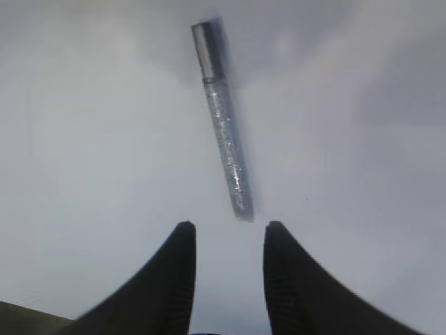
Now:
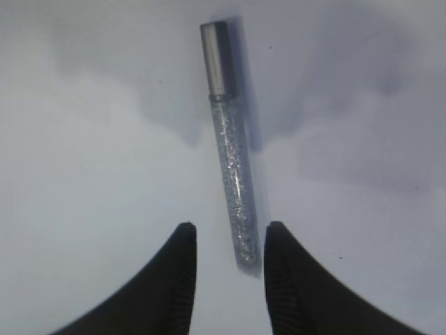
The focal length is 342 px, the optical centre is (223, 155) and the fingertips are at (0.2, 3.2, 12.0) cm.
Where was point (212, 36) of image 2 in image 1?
[200, 35]
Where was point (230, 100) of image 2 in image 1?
[218, 81]
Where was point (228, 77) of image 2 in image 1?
[216, 67]
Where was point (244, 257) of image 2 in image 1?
[239, 205]
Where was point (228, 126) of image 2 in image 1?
[218, 102]
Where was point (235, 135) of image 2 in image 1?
[225, 107]
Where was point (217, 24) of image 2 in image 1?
[204, 25]
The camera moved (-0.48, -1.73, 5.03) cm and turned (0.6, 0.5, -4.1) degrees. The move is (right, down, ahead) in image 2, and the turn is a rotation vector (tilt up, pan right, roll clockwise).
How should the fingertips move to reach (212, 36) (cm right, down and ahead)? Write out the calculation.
Same point in image 1: (200, 35)
Lens distortion: small
Without the rotation = (200, 35) rotated by (-0.6, -0.5, 4.1) degrees = (206, 38)
Parallax in x = 206 - 212 = -6 px, too small to triangulate
Estimated depth ~ 14.9 cm
Right of the camera = (x - centre x) * depth / focal length = (212 - 223) * 14.9 / 342 = -0.5 cm
Down from the camera = (y - centre y) * depth / focal length = (36 - 155) * 14.9 / 342 = -5.2 cm
Offset = (right, down, depth) - fingertips = (-0.5, -5.2, 14.9) - (0.2, 3.2, 12.0) = (-0.7, -8.4, 2.9) cm
Is that point where the fingertips would close? no
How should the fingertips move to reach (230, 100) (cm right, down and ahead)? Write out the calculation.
Same point in image 1: (218, 81)
Lens distortion: small
Without the rotation = (218, 81) rotated by (-0.6, -0.5, 4.1) degrees = (220, 84)
Parallax in y = 84 - 100 = -16 px
Pixels from centre = 84 - 155 = -71 px
Depth = (focal length * move down - pixels from centre * move ahead) / parallax = (342 * (-1.73) - (-71) * 5.03) / (-16) = (-591.66 - (-357.13)) / (-16) = -234.53 / (-16) = 14.7 cm
Right of the camera = (x - centre x) * depth / focal length = (230 - 223) * 14.7 / 342 = 0.3 cm
Down from the camera = (y - centre y) * depth / focal length = (100 - 155) * 14.7 / 342 = -2.4 cm
Offset = (right, down, depth) - fingertips = (0.3, -2.4, 14.7) - (0.2, 3.2, 12.0) = (0.1, -5.6, 2.7) cm
Is that point where the fingertips would close? no
